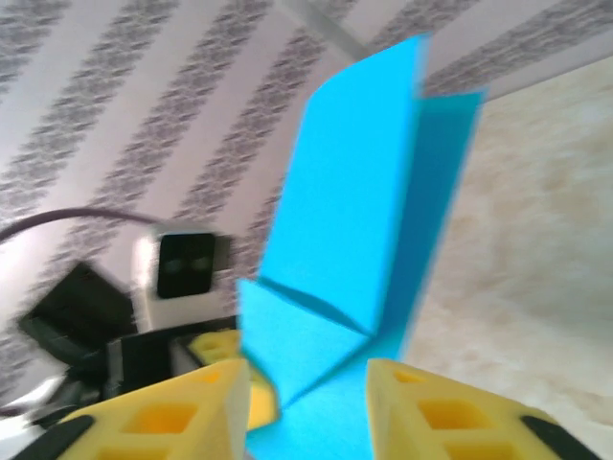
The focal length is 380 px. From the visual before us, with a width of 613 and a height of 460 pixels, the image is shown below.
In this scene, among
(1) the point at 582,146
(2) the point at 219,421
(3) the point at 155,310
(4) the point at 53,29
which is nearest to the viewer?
(2) the point at 219,421

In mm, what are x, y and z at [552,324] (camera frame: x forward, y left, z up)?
(362, -238, -88)

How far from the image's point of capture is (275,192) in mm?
712

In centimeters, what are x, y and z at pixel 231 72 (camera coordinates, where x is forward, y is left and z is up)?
(65.4, 13.2, 28.2)

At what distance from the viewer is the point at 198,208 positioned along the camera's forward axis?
0.671 metres

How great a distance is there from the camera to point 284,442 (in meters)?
0.159

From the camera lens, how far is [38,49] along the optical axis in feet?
1.872

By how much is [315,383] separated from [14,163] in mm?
653

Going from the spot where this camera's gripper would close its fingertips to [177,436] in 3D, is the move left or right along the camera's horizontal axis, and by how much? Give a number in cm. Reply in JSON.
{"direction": "left", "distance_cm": 2.1}

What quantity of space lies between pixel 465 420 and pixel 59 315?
0.844ft

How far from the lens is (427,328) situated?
50.9cm

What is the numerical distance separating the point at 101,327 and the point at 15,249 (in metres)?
0.475

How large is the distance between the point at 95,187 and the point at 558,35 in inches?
28.72

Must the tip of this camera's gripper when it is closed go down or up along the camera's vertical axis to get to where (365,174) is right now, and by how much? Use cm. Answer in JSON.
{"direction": "up", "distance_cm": 5.6}

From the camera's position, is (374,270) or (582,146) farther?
(582,146)

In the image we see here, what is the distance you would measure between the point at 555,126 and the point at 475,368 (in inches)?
13.86

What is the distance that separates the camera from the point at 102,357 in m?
0.258

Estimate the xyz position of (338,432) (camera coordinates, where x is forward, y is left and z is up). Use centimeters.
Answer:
(13.8, -1.2, -7.3)

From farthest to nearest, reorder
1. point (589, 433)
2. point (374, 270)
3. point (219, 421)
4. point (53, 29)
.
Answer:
point (53, 29) > point (589, 433) > point (374, 270) > point (219, 421)

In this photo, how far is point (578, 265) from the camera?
372 mm

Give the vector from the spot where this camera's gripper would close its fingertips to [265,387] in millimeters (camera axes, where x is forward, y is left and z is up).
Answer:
(74, 19, -33)

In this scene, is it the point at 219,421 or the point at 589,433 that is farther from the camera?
the point at 589,433

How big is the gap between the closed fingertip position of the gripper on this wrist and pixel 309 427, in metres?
0.070

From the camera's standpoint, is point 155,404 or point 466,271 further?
point 466,271

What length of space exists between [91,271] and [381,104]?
23.6 centimetres

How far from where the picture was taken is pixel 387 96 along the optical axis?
12.7 cm

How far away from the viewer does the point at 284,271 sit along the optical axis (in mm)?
164
